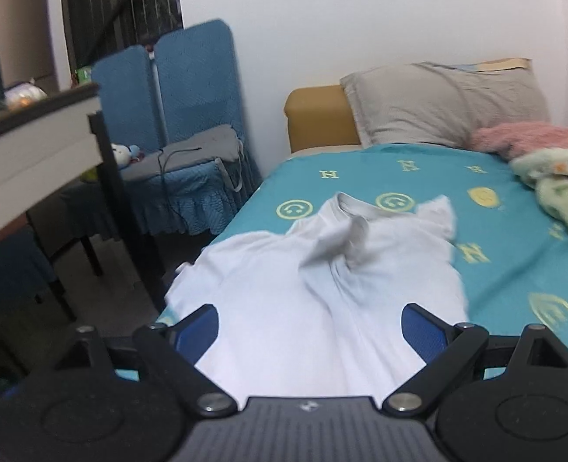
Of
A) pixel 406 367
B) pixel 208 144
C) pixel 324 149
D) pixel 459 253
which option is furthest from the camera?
pixel 208 144

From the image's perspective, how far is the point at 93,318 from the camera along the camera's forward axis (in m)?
1.053

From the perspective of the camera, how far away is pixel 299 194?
704 millimetres

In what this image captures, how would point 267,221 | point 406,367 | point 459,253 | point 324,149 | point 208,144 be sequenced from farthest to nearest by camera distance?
point 208,144 → point 324,149 → point 267,221 → point 459,253 → point 406,367

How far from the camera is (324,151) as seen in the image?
95.4 centimetres

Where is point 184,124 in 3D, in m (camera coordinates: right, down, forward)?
(-0.420, -0.438, 1.263)

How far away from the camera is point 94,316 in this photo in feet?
3.500

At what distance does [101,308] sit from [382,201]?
3.591 ft

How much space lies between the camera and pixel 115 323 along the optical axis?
1019mm

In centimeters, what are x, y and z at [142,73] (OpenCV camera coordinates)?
(-62.8, -67.7, 119.7)

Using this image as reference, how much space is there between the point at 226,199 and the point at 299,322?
2.433ft

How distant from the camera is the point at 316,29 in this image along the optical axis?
99.6cm

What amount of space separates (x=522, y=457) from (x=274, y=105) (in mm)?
1272

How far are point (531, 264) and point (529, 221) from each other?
13.4 cm

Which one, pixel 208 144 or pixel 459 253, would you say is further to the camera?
pixel 208 144

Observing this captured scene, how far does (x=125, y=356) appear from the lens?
0.248 ft

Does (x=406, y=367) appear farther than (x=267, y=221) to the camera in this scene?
No

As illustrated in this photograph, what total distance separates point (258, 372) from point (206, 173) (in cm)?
74.6

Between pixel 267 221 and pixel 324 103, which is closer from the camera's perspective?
pixel 267 221

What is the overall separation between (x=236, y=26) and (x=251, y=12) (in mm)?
80

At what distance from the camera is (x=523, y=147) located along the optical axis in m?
0.594

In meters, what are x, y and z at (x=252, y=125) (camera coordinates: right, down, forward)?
(-0.132, -0.423, 1.263)

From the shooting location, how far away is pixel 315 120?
3.369 feet
